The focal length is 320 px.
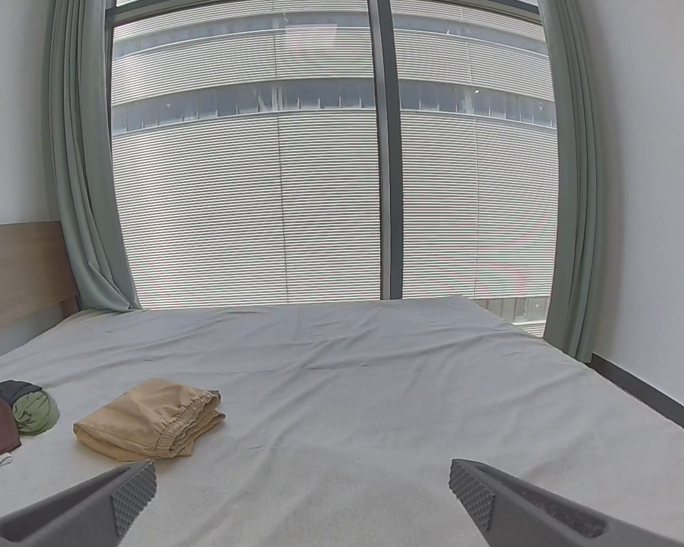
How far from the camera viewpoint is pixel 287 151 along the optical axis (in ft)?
4.932

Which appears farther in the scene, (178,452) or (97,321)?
(97,321)

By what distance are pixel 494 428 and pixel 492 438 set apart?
1.34 inches

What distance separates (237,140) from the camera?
1.451 m

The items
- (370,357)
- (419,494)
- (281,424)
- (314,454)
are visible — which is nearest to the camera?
(419,494)

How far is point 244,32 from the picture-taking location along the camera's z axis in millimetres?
1386

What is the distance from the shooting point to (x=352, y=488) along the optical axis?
1.306ft

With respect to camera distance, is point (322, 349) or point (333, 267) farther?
point (333, 267)

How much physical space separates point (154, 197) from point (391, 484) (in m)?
1.567

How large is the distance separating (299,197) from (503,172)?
103.5 centimetres

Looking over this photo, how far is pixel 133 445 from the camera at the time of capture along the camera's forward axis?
0.415 metres

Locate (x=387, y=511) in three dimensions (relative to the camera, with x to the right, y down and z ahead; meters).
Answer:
(0.069, 0.312, 0.355)

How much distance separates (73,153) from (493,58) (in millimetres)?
2133

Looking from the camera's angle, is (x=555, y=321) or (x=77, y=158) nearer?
(x=77, y=158)

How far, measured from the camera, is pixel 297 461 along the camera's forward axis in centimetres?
45.4

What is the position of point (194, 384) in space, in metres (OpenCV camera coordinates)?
(-0.358, 0.267, 0.693)

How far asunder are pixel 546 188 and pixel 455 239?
0.596m

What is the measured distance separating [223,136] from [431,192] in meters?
1.038

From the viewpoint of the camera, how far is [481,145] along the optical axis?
4.935 ft

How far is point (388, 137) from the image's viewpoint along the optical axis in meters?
1.432

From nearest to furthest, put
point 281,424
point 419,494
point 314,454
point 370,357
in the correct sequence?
point 419,494, point 314,454, point 281,424, point 370,357

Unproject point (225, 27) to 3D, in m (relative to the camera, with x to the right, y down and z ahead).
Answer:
(-0.558, -1.298, 1.367)

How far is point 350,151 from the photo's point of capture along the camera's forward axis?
1558 millimetres
